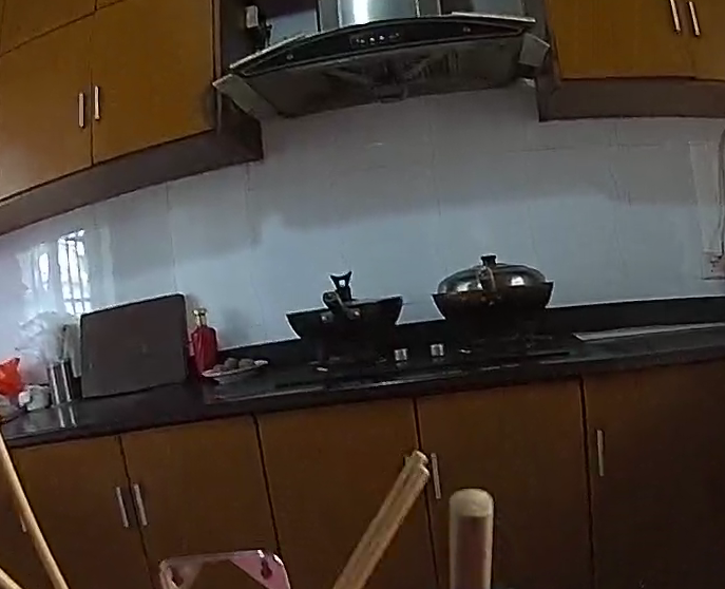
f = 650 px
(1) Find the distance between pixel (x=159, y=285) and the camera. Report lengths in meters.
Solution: Roughly 2.14 m from the viewpoint.
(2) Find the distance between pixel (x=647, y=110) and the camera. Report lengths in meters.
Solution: Roughly 1.80 m from the viewpoint.
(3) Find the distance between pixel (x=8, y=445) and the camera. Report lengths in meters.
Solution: Roughly 1.60 m from the viewpoint.
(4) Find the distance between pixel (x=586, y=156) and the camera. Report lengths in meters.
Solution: Roughly 1.92 m from the viewpoint.
